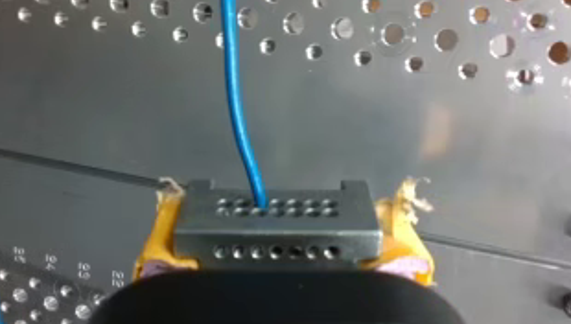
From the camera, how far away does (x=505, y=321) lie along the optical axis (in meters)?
0.232

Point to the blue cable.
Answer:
[233, 72]

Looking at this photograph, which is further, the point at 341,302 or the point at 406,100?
the point at 406,100

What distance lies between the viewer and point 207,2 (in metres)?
0.234

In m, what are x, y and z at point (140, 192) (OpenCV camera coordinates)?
(-0.070, 0.015, 0.265)

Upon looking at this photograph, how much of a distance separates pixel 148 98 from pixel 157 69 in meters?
0.015

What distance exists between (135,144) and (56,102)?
4.5cm

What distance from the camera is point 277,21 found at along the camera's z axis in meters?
0.228

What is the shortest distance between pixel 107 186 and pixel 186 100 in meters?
0.063

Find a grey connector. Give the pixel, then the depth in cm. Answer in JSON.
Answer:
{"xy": [273, 221], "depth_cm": 11.3}

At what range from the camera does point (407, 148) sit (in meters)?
0.226

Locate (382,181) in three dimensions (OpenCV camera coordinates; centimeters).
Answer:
(4.1, 0.8, 23.2)

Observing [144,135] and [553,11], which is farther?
[144,135]

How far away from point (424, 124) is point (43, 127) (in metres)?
0.182

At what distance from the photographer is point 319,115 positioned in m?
0.232

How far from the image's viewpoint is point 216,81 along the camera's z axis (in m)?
0.241

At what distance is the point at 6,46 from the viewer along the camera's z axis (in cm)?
26.6

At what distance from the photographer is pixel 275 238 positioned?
4.31 inches

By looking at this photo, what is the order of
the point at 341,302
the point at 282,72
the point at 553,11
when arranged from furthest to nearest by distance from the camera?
the point at 282,72
the point at 553,11
the point at 341,302
